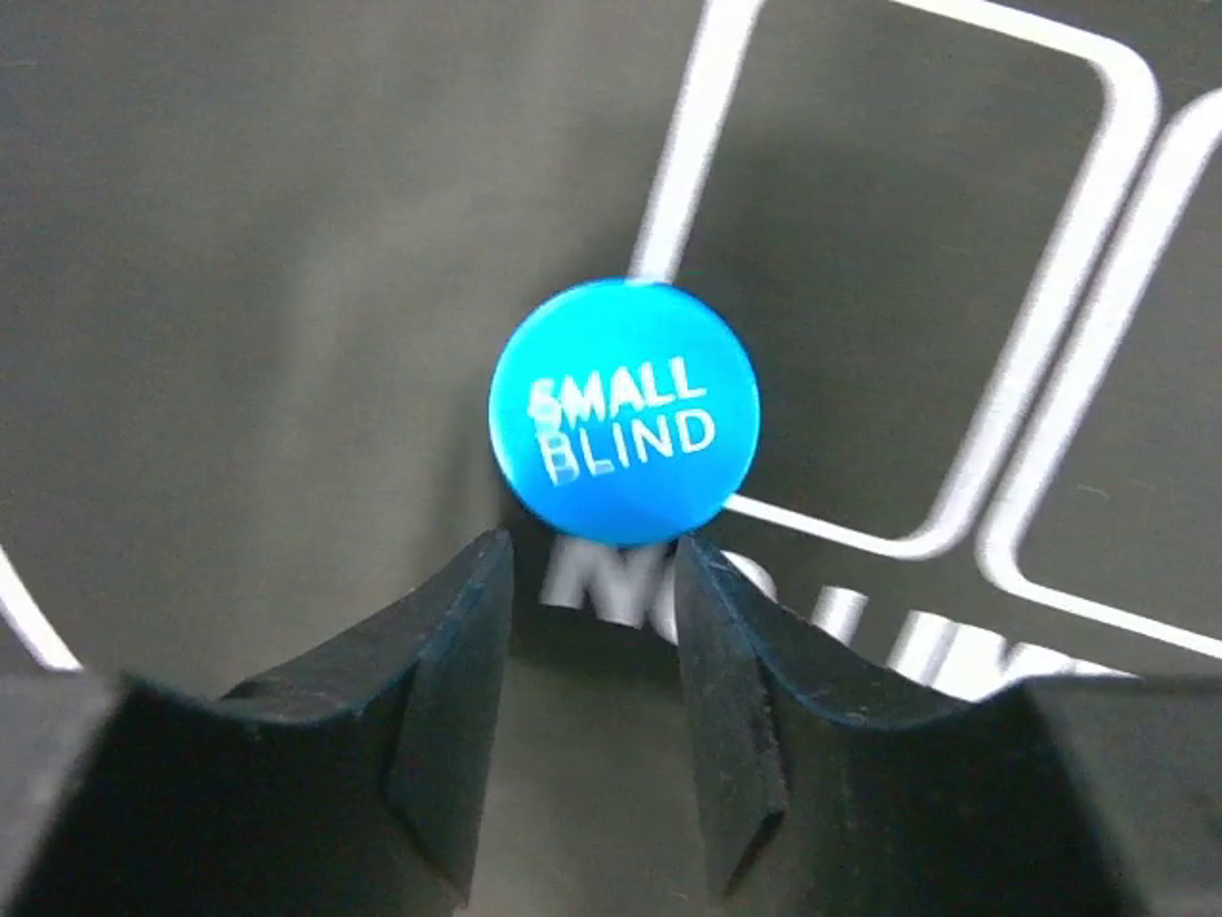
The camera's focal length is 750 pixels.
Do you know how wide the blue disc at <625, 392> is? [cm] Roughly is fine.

5 centimetres

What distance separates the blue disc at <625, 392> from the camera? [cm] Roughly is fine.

13 centimetres

